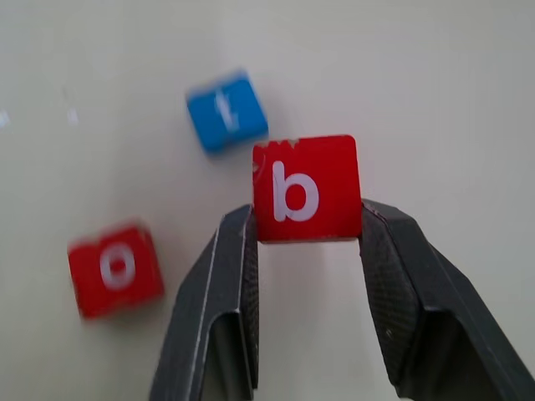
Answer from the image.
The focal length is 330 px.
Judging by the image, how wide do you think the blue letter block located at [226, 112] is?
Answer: The blue letter block located at [226, 112]: about 29 mm.
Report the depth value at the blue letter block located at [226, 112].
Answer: Around 141 mm.
